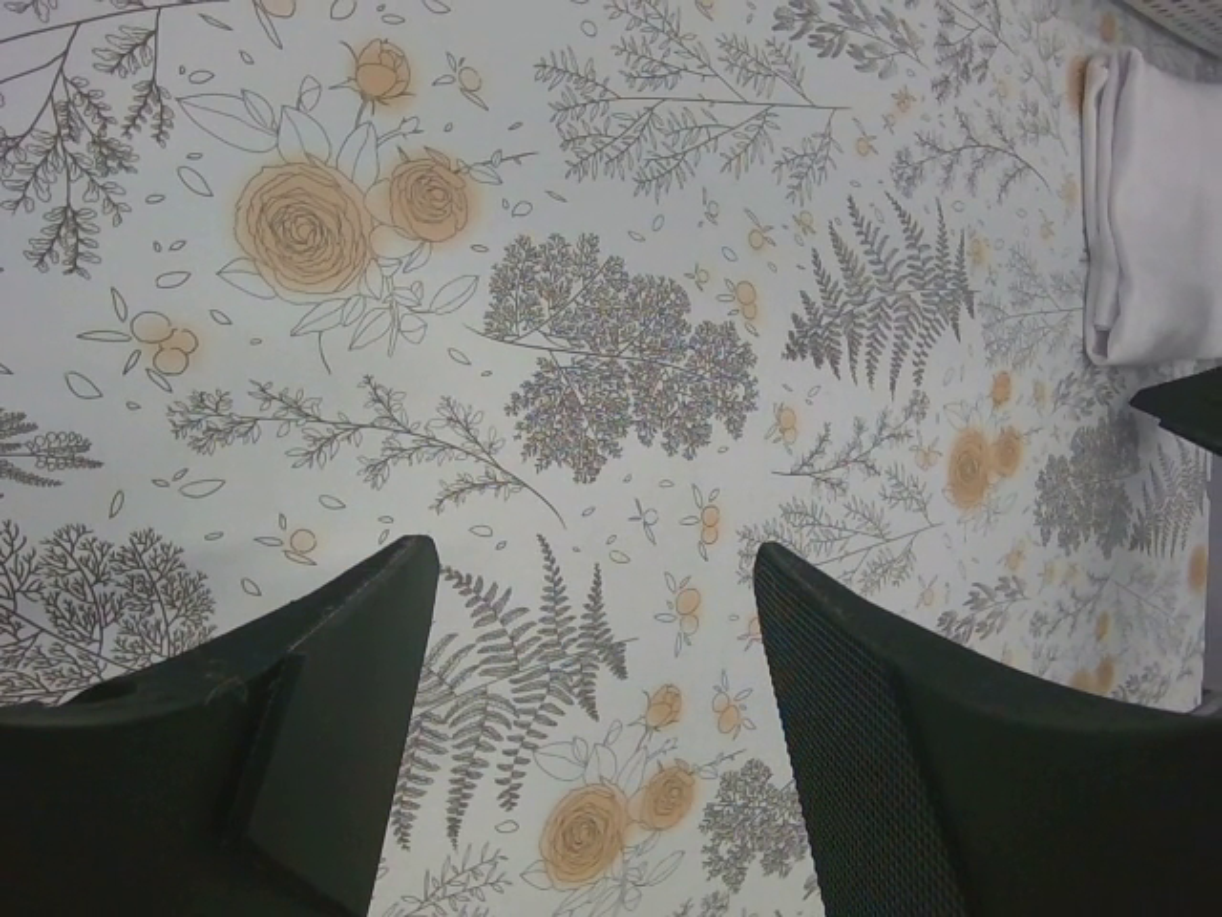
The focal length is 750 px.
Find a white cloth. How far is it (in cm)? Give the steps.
Location: (1152, 125)
Edges: (1152, 67), (1152, 362)
Apparent size = 362 - 67 = 295 px
True size ≈ 19.0 cm
Depth = focal length × true size / apparent size = 750 × 19.0 / 295 = 48.3 cm
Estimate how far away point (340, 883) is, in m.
0.10
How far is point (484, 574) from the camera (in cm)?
25.8
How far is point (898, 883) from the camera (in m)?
0.08
